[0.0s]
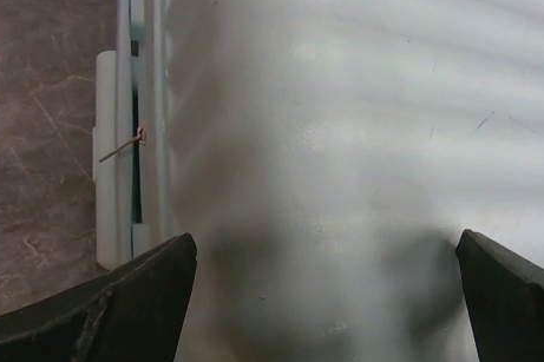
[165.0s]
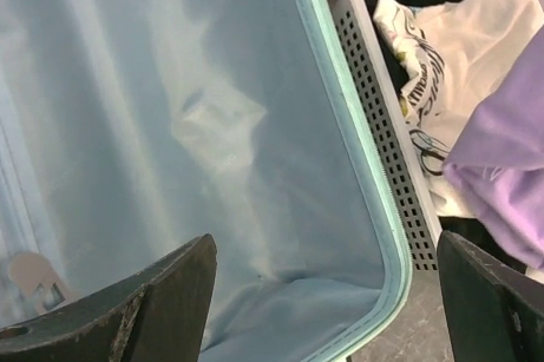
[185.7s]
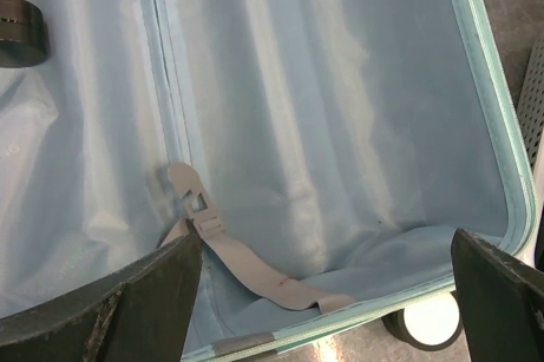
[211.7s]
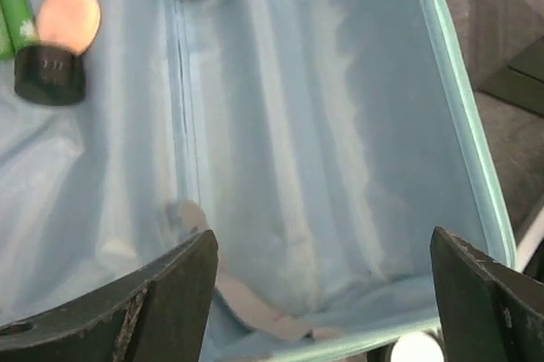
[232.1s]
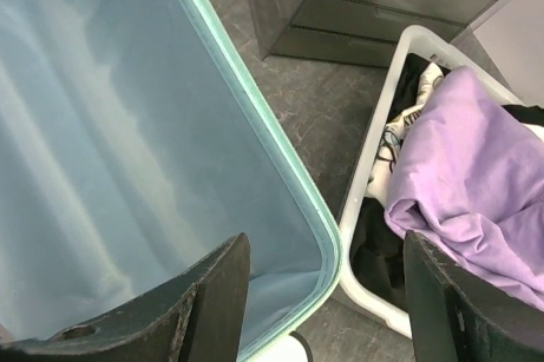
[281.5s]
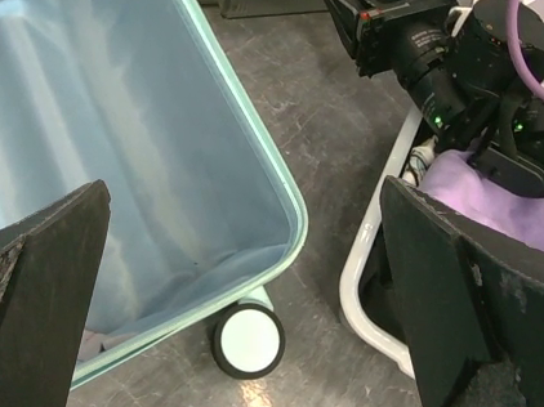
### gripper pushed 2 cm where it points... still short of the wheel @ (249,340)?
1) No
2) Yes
2) Yes

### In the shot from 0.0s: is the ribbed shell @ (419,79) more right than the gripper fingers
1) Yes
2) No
1) Yes

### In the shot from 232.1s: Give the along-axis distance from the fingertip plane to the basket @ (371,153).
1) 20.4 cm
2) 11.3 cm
1) 20.4 cm

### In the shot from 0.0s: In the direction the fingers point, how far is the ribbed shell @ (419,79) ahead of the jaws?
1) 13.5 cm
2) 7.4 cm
2) 7.4 cm

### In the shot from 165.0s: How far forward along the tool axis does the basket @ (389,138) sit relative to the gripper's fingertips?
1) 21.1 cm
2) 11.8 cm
1) 21.1 cm

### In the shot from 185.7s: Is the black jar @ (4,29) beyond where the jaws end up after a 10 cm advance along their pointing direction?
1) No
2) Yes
2) Yes

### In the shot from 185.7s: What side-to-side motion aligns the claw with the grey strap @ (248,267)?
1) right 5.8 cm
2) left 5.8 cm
2) left 5.8 cm

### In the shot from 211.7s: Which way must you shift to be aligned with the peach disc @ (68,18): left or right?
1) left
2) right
1) left

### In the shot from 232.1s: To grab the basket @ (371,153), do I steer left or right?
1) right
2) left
1) right

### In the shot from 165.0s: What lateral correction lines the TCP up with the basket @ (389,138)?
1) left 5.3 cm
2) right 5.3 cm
2) right 5.3 cm

